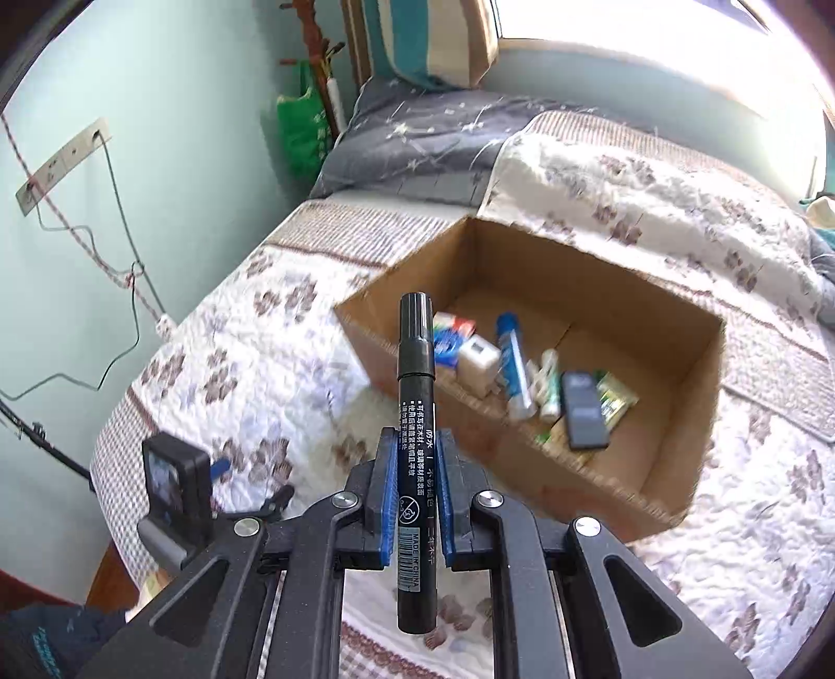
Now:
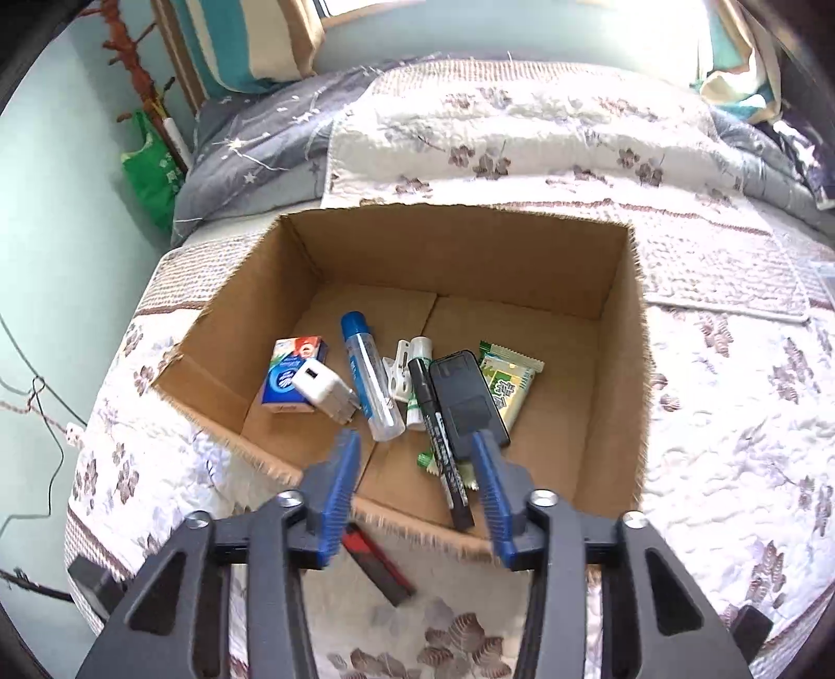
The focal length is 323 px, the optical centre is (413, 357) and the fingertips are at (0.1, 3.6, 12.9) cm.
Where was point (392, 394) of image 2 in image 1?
[530, 385]
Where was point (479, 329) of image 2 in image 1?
[597, 360]
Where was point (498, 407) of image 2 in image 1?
[603, 420]
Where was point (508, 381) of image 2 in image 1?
[611, 403]
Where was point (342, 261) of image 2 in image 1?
[502, 270]
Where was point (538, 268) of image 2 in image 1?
[651, 329]
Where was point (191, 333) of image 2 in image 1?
[377, 281]
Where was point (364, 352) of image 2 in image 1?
[516, 347]
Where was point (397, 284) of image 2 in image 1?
[541, 303]
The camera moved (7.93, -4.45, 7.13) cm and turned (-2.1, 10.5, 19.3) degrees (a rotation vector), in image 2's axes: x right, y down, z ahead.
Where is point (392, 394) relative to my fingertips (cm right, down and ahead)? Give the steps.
In image 1: (530, 385)
Lens distortion: too large to triangulate
Depth ≈ 26.9 cm
Right of the camera = (x - centre x) * depth / focal length = (392 - 413) * 26.9 / 323 = -1.7 cm
Down from the camera = (y - centre y) * depth / focal length = (394 - 357) * 26.9 / 323 = 3.1 cm
From the fingertips = (right, down, depth) - fingertips = (-1.7, 3.1, 26.9) - (0.1, 3.6, 12.9) = (-1.8, -0.5, 14.0) cm
Between the fingers? no
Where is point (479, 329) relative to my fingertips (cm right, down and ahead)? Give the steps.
In image 1: (597, 360)
Lens distortion: too large to triangulate
Depth ≈ 30.1 cm
Right of the camera = (x - centre x) * depth / focal length = (479 - 413) * 30.1 / 323 = 6.2 cm
Down from the camera = (y - centre y) * depth / focal length = (329 - 357) * 30.1 / 323 = -2.6 cm
From the fingertips = (right, down, depth) - fingertips = (6.2, -2.6, 30.1) - (0.1, 3.6, 12.9) = (6.1, -6.2, 17.2) cm
Between the fingers? no
